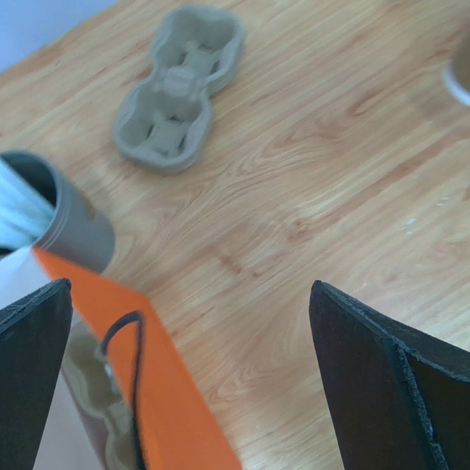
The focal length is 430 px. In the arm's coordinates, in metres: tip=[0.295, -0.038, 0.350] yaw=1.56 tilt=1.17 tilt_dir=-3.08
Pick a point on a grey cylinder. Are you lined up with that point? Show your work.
Grey cylinder: at (77, 237)
Spot straight below the gripper: (242, 343)
Gap right in the image ≈ -0.153 m
Gap up in the image ≈ 0.095 m
Image right, in the arm's axes = (cos(yaw), sin(yaw)) = (cos(1.56), sin(1.56)) = (0.011, 1.000)
Image up, in the arm's axes = (-sin(yaw), cos(yaw)) = (-1.000, 0.011)
Move = gap right * image right + gap up * image up = -0.153 * (0.011, 1.000) + 0.095 * (-1.000, 0.011) = (-0.097, -0.152) m
New position = tip + move = (0.295, -0.038) + (-0.097, -0.152) = (0.198, -0.190) m
Length of the move = sqrt((-0.097)^2 + (-0.152)^2) = 0.180 m
Lined up (within 0.02 m)? 0.180 >= 0.02, so no
